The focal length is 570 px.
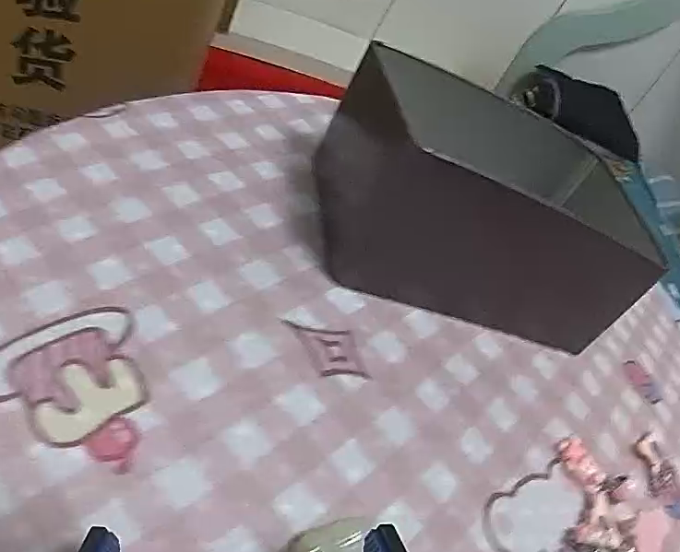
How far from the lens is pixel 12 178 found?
0.193 metres

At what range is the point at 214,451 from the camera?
0.506 feet

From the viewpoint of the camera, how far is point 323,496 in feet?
0.525

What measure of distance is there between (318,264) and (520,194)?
0.276 ft

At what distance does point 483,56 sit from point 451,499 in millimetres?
1593

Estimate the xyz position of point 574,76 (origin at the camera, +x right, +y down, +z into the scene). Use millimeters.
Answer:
(709, -622, 1544)

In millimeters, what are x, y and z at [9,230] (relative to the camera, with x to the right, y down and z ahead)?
(-113, -20, 175)

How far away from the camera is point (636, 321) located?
0.339m

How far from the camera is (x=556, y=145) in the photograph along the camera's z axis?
293 mm

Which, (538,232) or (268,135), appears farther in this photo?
(268,135)

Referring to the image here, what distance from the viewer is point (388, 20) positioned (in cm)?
147.1

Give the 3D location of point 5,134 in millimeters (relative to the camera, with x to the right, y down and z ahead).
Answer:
(-546, -270, 834)

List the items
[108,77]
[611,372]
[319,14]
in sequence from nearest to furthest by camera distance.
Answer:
[611,372] < [108,77] < [319,14]

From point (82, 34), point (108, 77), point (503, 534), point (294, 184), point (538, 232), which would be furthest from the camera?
point (108, 77)

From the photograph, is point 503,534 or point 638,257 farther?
point 638,257

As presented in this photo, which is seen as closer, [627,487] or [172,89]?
[627,487]

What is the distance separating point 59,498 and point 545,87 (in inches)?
59.90

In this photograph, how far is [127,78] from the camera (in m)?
0.805

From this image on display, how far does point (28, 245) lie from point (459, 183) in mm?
148

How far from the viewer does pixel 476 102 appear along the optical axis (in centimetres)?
27.3

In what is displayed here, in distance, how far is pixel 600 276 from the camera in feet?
0.756

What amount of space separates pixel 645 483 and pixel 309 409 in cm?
18.0

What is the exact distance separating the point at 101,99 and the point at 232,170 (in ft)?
2.292
